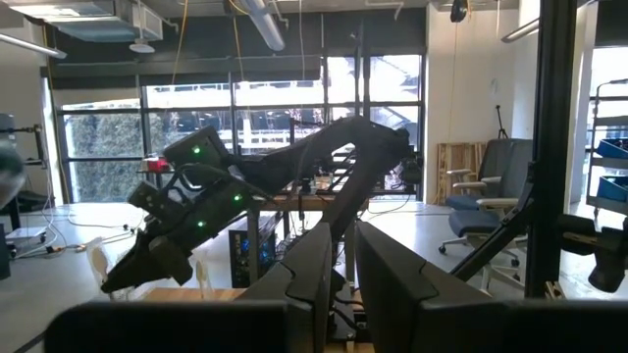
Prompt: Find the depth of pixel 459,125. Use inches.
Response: 169.5

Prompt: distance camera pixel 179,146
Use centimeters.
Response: 40.6

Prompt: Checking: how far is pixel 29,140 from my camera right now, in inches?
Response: 138.6

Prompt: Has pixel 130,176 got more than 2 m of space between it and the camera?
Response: yes

